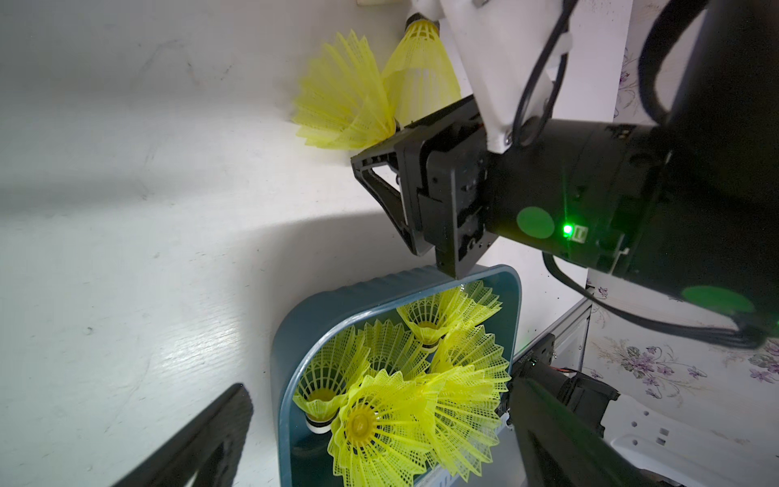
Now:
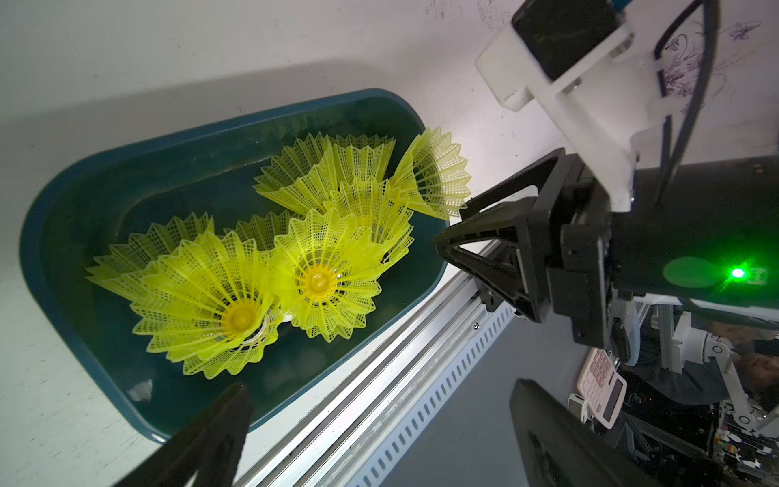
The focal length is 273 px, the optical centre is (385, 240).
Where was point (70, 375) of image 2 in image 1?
hidden
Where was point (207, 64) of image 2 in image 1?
hidden
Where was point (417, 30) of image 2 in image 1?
hidden
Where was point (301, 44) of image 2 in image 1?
hidden
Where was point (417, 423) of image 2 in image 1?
out of view
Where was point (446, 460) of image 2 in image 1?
out of view
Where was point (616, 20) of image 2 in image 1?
moved
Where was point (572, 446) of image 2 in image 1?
on the gripper
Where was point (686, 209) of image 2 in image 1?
moved
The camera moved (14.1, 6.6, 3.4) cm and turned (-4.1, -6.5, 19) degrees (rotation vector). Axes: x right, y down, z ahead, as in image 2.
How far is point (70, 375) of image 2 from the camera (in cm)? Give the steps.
Match in image 1: hidden, so can't triangulate
Depth ≈ 16.9 cm
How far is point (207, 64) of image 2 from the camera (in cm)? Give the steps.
Match in image 1: hidden, so can't triangulate
Depth ≈ 19.3 cm
